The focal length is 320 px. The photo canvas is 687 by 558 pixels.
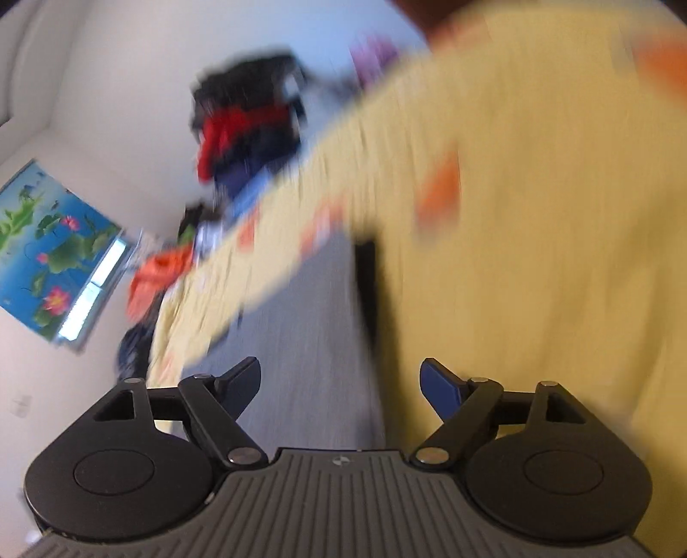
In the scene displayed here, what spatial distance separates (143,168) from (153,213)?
0.459 m

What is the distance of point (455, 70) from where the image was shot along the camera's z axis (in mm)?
374

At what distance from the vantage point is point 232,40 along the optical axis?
170.7 centimetres

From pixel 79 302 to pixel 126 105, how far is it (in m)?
1.691

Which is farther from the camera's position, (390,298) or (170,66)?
(170,66)

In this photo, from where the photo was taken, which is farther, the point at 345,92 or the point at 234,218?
the point at 345,92

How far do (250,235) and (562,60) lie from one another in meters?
0.657

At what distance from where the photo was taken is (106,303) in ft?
6.619

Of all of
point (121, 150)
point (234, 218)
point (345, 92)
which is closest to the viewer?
point (234, 218)

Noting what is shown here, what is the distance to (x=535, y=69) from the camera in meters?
0.242

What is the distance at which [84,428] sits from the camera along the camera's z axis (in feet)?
0.166

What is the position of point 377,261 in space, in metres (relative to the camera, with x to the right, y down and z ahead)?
(0.032, -0.025, 0.281)

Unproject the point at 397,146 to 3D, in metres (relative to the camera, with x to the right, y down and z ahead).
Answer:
(0.072, -0.180, 0.370)

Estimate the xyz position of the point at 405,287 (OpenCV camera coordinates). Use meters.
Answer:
(0.048, -0.001, 0.237)

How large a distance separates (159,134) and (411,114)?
2.670 meters

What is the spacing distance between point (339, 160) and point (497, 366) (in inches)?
17.56

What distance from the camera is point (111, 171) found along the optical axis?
2.356 metres

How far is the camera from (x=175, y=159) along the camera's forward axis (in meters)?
2.376

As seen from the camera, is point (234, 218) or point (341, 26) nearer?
point (234, 218)

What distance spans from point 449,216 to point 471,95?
20.3 centimetres

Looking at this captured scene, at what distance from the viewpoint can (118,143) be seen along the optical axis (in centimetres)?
217.3

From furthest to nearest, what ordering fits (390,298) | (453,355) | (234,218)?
1. (234,218)
2. (390,298)
3. (453,355)

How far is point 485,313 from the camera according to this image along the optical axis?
170 mm
